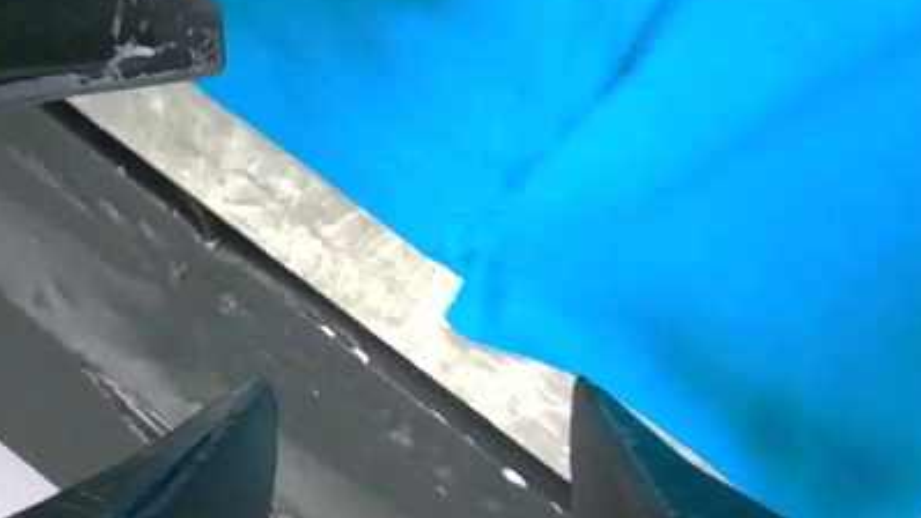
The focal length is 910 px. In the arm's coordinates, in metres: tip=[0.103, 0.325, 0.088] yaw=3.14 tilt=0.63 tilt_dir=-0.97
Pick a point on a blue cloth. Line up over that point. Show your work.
Blue cloth: at (780, 68)
Spot straight below the gripper: (548, 270)
Gap right in the picture: about 0.045 m
Gap up in the picture: about 0.047 m
Picture right, in the arm's axes = (cos(yaw), sin(yaw)) = (cos(3.14), sin(3.14)) = (-1.000, 0.002)
Picture up, in the arm's axes = (-sin(yaw), cos(yaw)) = (-0.002, -1.000)
Move = gap right * picture right + gap up * picture up = 0.045 * (-1.000, 0.002) + 0.047 * (-0.002, -1.000) = (-0.045, -0.047) m
Goal = tip + move = (0.103, 0.325) + (-0.045, -0.047) = (0.058, 0.278) m
Distance to move = sqrt((-0.045)^2 + (-0.047)^2) = 0.065 m
Lined up already (within 0.02 m)? 0.065 >= 0.02, so no
